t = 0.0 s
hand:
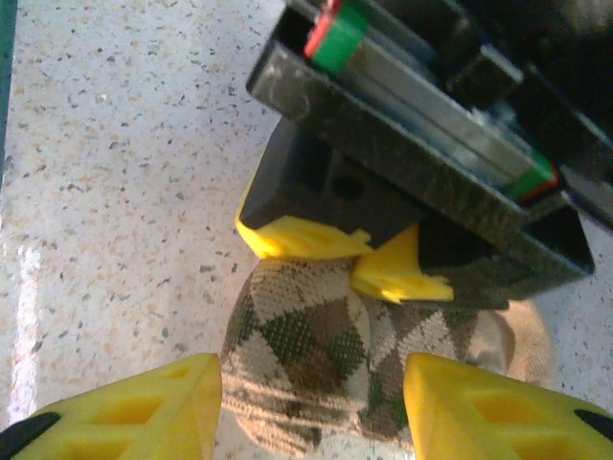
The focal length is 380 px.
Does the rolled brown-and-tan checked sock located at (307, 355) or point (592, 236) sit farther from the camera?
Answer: That's point (592, 236).
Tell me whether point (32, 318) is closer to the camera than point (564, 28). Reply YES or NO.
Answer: NO
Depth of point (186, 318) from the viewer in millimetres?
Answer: 135 mm, roughly.
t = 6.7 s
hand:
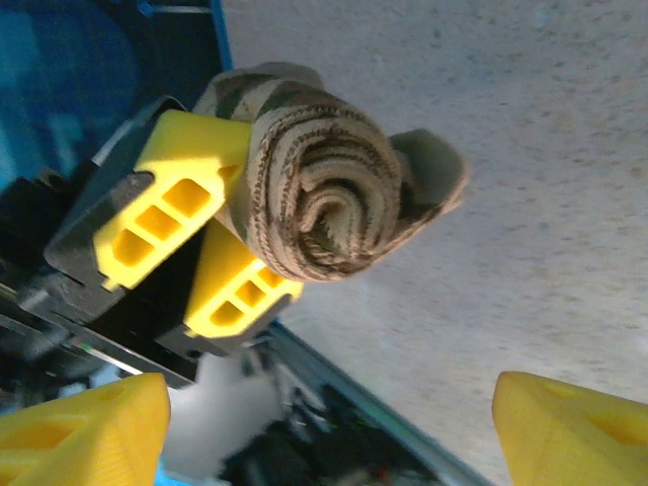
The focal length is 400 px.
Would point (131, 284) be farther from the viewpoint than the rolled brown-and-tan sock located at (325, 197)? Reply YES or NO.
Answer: YES
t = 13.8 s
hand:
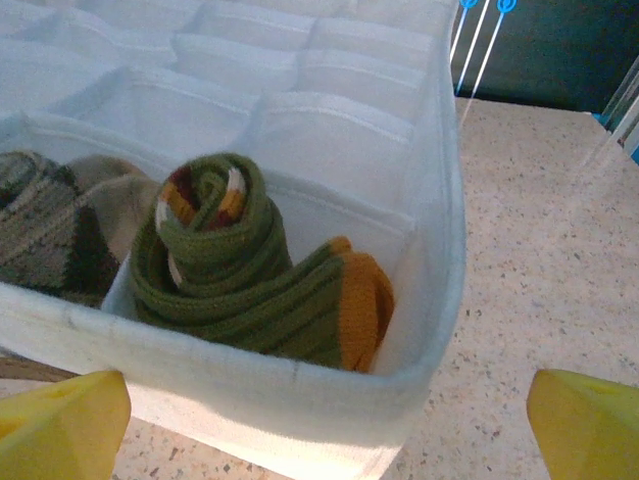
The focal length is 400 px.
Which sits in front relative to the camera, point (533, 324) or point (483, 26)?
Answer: Closer: point (533, 324)
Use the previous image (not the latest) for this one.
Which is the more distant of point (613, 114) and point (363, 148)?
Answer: Point (613, 114) is further.
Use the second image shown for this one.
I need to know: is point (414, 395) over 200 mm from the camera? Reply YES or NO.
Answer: YES
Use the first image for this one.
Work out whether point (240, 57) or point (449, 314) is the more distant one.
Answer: Point (240, 57), I'd say.
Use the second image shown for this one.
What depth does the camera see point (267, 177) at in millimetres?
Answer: Point (267, 177) sits about 96 mm away.
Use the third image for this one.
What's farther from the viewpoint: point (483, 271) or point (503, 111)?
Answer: My answer is point (503, 111).
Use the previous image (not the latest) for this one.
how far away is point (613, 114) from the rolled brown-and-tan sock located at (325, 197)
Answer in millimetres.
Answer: Approximately 138 mm.
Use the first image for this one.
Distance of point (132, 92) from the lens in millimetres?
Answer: About 161 mm.
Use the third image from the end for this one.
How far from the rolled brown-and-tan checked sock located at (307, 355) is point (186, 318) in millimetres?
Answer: It comes to 57 mm.
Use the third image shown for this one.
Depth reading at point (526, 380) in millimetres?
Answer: Estimated at 191 mm.
